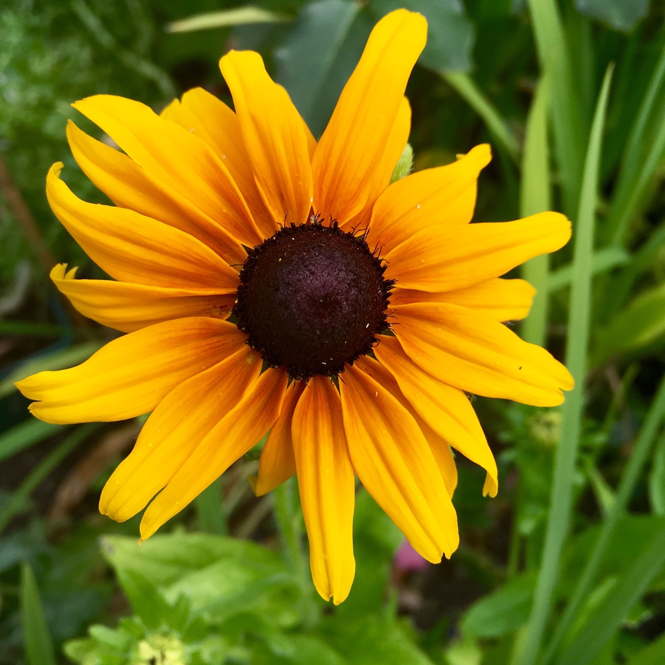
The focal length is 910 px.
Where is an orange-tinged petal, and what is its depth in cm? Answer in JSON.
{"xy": [132, 371], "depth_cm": 11.8}
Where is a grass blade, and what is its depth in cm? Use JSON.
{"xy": [533, 206], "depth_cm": 17.3}
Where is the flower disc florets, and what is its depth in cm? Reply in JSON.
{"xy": [312, 300], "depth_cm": 11.9}
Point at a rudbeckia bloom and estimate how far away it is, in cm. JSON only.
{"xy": [293, 301], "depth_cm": 11.9}
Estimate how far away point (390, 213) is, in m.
0.13
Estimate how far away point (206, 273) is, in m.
0.12
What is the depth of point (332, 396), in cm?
12.7
